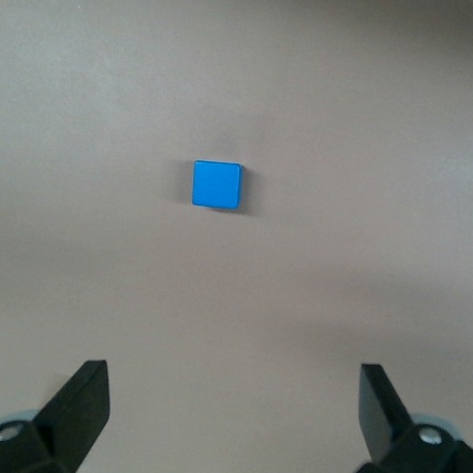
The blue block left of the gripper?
Yes.
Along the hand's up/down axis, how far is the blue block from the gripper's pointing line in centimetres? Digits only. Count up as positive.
+6.5
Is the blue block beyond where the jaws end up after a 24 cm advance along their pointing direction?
Yes.
